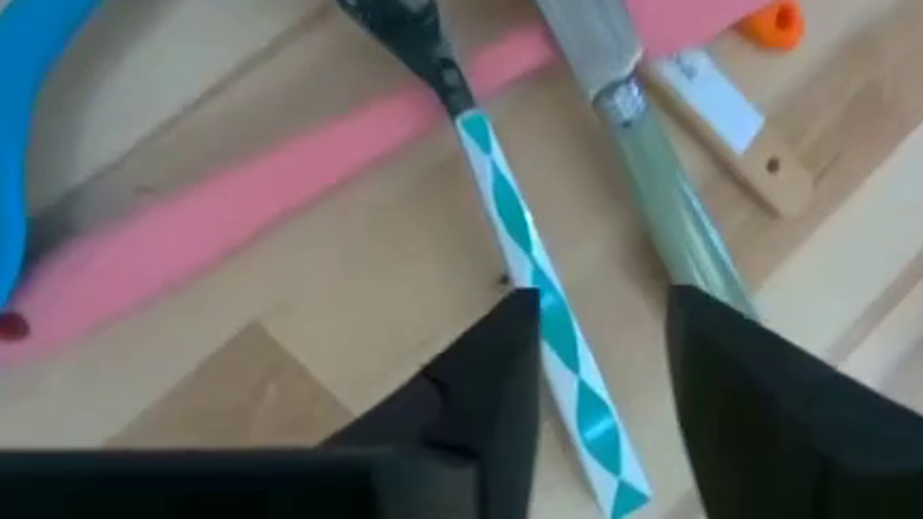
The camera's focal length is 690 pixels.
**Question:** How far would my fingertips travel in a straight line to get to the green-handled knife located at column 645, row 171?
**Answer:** Roughly 0.064 m.

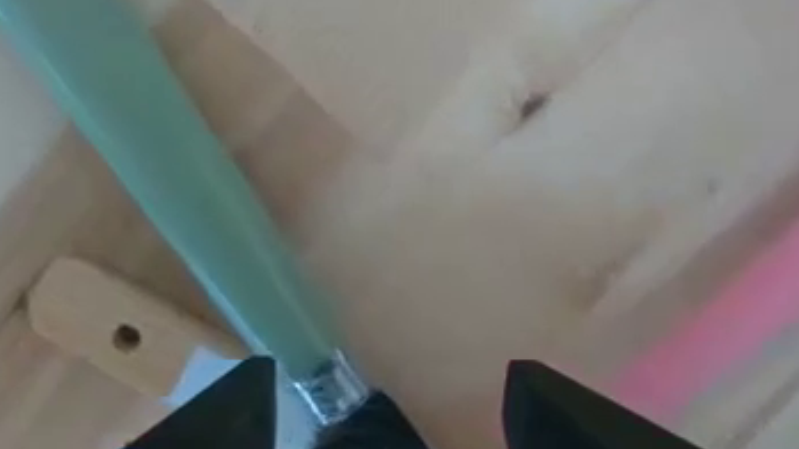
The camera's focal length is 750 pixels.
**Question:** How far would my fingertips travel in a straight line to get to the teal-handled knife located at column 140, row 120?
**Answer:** Roughly 0.057 m.

